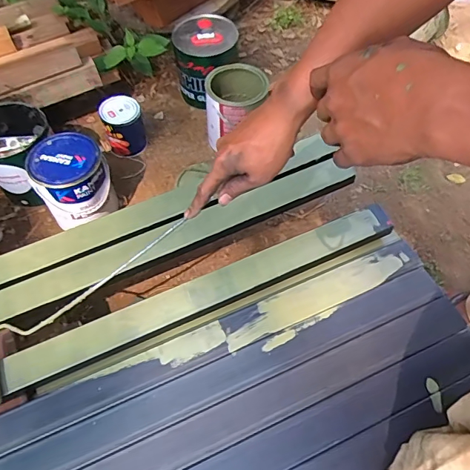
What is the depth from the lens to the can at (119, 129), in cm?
120.6
